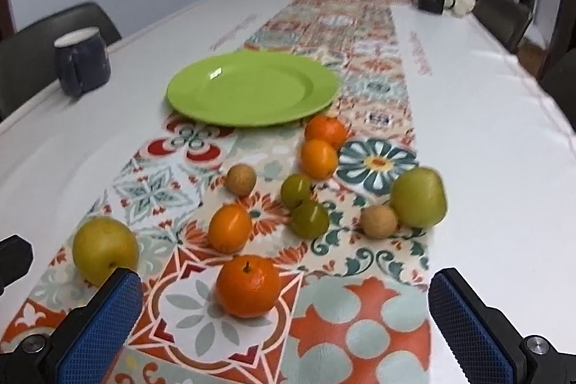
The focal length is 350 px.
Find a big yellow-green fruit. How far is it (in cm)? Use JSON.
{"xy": [104, 245], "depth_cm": 19.8}
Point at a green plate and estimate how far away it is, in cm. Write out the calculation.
Position in the image: (241, 88)
Edge pixels: (167, 90), (337, 86)
Apparent size = √((337 - 167)² + (90 - 86)²) = 170 px
Physical size ≈ 21.6 cm
Depth = focal length · physical size / apparent size = 350 · 21.6 / 170 = 44.5 cm
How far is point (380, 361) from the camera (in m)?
0.183
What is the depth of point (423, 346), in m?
0.189
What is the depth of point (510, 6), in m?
0.776
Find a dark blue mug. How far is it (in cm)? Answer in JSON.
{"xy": [82, 57], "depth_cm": 43.4}
